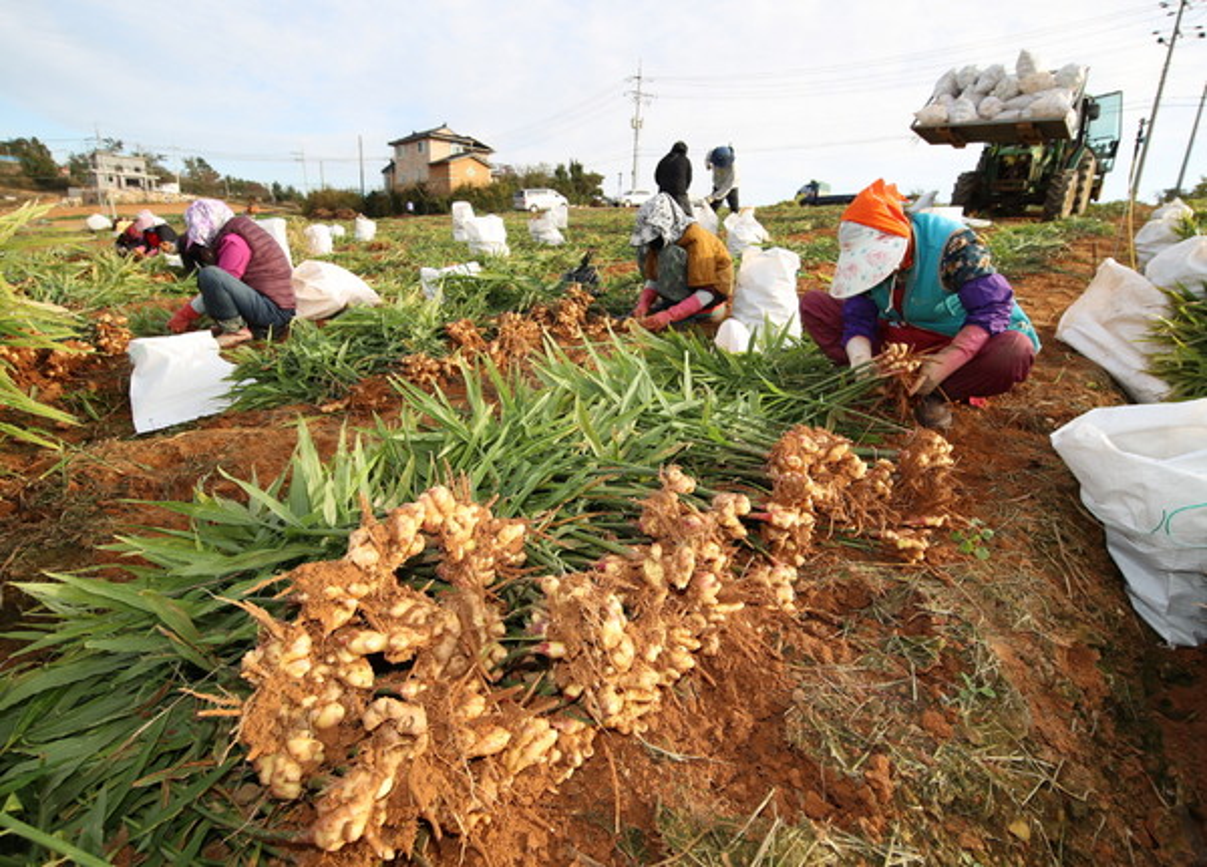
- Can you tell me which is farther away, the pink glove located at (948, 359) or the sack of harvested crop located at (1117, 328)?
- the sack of harvested crop
- Can you tell me which is farther away, the spot at pixel (835, 465) or the sun hat located at (870, 240)?
- the sun hat located at (870, 240)
- Can you tell me which is farther away, the spot at pixel (1171, 731) or the farmer wearing white face cover located at (922, 304)?
- the farmer wearing white face cover located at (922, 304)
- Can you tell me which is farther away, the spot at pixel (670, 250) or the spot at pixel (866, 509)?
- the spot at pixel (670, 250)
- how far apart the sack of harvested crop located at (1117, 328) and the farmer wearing white face cover located at (922, 304)
- 1.38 metres
